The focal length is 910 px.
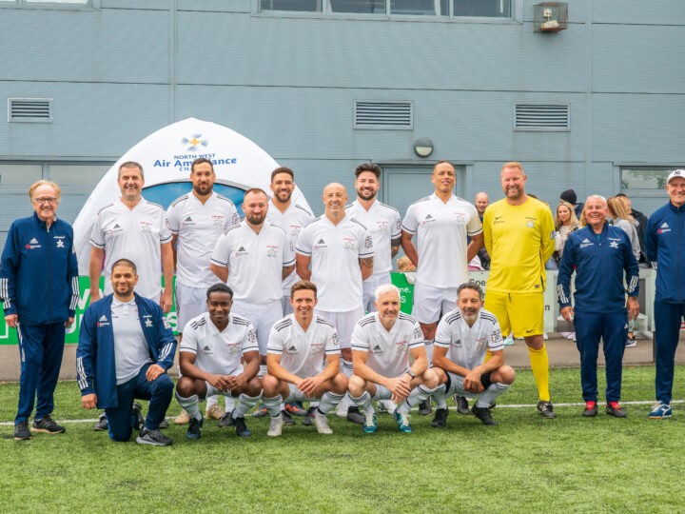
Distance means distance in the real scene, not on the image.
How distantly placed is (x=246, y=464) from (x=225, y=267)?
6.25 ft

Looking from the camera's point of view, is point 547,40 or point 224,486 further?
point 547,40

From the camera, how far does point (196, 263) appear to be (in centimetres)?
709

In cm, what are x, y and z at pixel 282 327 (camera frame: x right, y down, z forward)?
(-42, 49, 624)

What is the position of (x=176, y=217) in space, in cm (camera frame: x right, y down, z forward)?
(-131, -31, 716)

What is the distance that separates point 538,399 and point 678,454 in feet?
6.81

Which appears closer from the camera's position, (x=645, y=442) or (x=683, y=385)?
(x=645, y=442)

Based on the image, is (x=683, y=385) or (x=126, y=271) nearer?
(x=126, y=271)

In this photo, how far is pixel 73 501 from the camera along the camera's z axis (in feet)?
15.1

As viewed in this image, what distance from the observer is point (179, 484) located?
4.87 m

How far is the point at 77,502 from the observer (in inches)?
180

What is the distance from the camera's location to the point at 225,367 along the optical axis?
6.21m

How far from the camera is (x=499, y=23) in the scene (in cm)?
1457

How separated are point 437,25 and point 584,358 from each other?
8862 mm

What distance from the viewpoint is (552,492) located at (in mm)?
4627

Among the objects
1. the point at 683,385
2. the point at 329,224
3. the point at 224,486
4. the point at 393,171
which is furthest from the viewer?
the point at 393,171

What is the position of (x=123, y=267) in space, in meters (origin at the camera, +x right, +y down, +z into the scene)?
(-1.43, 0.07, 5.94)

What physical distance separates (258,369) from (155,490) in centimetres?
150

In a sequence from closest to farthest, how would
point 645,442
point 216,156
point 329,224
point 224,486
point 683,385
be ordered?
point 224,486, point 645,442, point 329,224, point 683,385, point 216,156

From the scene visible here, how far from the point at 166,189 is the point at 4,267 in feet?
16.6

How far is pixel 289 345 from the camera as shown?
6253 millimetres

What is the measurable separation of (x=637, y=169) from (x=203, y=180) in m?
9.90

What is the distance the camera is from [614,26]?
14.7m
